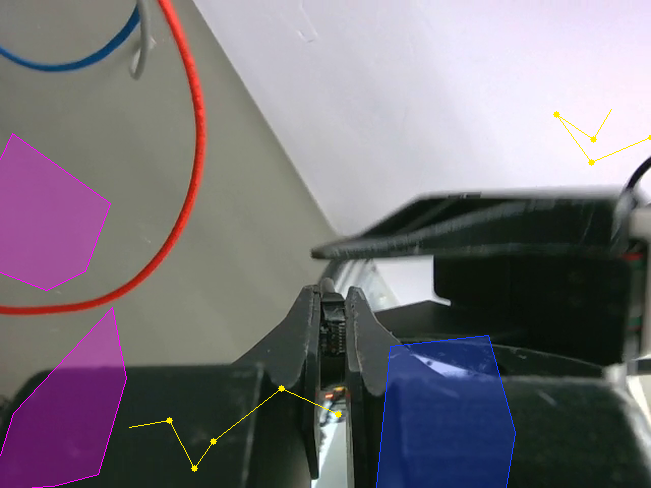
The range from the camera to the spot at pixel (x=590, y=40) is 54.7 cm.
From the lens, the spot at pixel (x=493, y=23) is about 57.0 cm away.
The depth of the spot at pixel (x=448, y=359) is 17.7 cm.
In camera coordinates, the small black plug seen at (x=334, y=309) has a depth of 13.5 cm.
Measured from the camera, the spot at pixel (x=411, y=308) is 21.5 cm away.
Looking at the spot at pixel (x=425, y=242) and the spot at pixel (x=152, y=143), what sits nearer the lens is the spot at pixel (x=425, y=242).
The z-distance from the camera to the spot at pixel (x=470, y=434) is 3.0 cm.
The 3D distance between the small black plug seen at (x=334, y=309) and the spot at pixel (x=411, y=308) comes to 9.2 cm.
